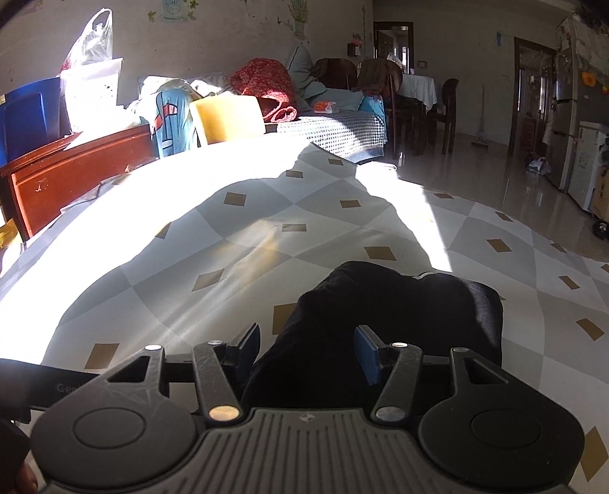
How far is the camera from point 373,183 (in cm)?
74.1

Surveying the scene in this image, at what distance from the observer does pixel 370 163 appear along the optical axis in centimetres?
184.9

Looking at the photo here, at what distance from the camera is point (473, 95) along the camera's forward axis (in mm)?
3266

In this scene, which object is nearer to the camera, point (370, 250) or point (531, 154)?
point (370, 250)

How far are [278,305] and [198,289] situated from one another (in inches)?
5.41

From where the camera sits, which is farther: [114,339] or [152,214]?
[152,214]

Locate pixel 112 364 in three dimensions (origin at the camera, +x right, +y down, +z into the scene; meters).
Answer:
(-0.230, 0.119, 0.262)

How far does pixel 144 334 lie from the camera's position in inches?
11.85

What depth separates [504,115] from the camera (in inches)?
124.04

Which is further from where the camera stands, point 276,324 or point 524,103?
point 524,103

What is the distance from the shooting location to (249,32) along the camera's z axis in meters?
1.410

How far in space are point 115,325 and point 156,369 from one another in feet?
1.087

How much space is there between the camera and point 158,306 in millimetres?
347

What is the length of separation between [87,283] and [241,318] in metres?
0.276

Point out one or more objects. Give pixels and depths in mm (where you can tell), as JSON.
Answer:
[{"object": "grey-and-white checked tablecloth", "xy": [190, 266], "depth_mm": 424}, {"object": "yellow box", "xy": [228, 118], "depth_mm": 742}, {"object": "fridge", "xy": [566, 114]}, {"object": "red-brown wooden cabinet", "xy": [76, 170], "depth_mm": 504}, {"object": "black garment", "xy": [400, 304]}]

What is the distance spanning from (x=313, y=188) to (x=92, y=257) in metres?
0.505

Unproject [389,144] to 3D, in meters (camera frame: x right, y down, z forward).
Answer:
(0.663, -0.945, 2.053)

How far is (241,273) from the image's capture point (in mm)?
376
